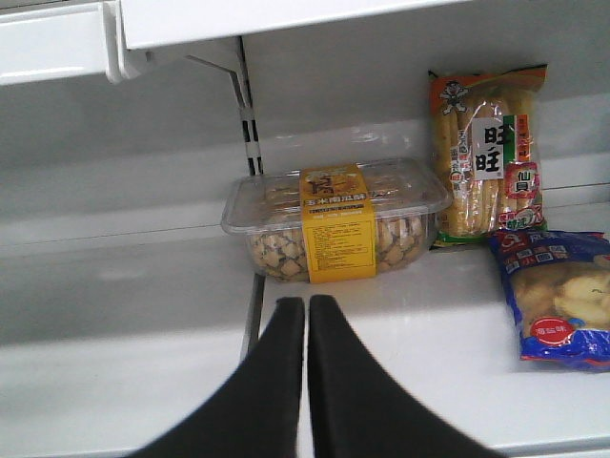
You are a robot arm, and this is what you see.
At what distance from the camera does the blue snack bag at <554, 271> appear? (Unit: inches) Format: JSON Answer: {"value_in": 17.1}
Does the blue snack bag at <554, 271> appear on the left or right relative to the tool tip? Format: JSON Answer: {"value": "right"}
